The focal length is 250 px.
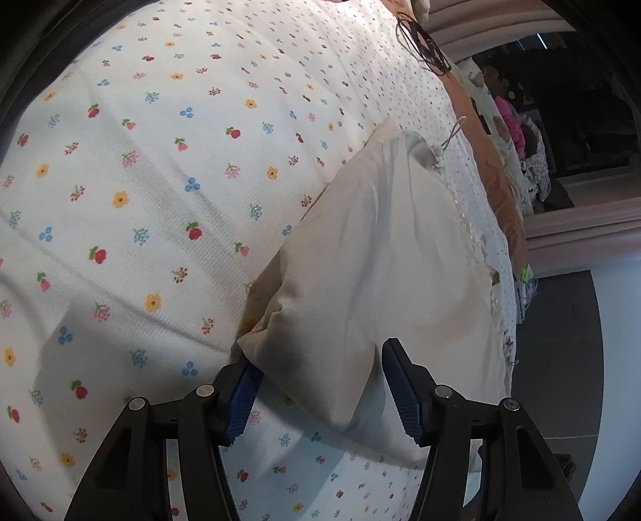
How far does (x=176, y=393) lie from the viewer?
81 mm

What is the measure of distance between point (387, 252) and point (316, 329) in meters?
0.094

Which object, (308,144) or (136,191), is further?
(308,144)

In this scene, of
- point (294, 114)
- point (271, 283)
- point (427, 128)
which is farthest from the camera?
point (427, 128)

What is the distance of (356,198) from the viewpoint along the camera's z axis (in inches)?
5.27

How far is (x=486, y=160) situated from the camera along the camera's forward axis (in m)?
0.551

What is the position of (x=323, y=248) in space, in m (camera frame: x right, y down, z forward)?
(0.001, -0.013, 0.108)

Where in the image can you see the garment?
(381, 261)

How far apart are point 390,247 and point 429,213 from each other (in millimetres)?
95

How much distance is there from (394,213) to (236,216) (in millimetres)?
120

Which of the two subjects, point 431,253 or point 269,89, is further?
point 431,253

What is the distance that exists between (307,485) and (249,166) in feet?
0.616

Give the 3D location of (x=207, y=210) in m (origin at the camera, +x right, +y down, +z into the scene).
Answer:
(-0.050, -0.030, 0.098)

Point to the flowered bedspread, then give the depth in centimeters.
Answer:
(140, 200), 7.8 centimeters

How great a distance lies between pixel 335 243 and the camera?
11.3 centimetres

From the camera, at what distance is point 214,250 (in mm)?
100

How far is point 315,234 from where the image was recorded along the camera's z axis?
0.111m

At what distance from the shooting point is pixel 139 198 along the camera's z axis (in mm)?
77

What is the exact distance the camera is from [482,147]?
0.534 metres
